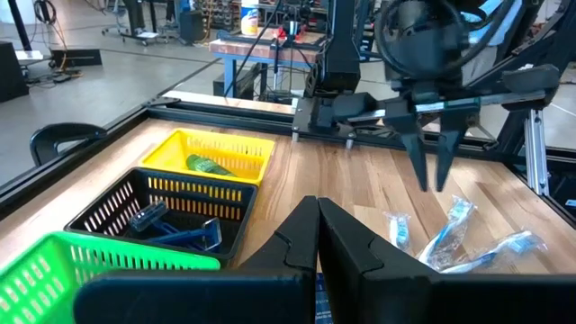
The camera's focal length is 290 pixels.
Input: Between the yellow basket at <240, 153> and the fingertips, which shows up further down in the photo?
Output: the fingertips
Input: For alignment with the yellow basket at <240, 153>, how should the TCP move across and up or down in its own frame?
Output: left: 0.087 m, down: 0.082 m
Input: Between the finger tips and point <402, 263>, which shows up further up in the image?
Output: the finger tips
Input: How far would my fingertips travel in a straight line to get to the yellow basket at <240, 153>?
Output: about 0.354 m
